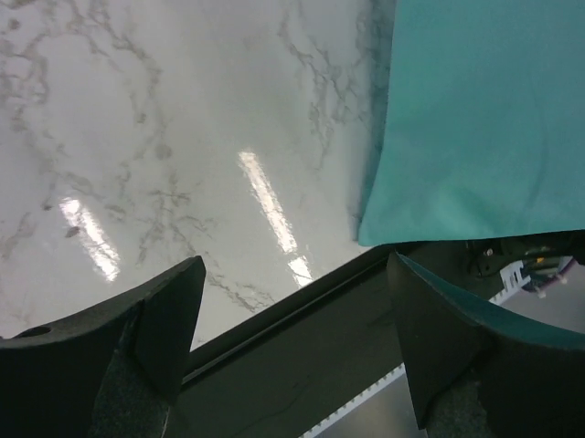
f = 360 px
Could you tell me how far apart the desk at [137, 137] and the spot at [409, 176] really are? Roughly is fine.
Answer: 25 cm
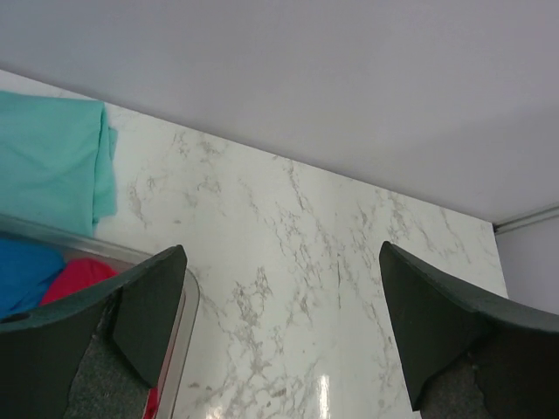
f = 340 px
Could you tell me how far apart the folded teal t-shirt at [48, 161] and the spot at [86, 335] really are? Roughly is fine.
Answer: 46 cm
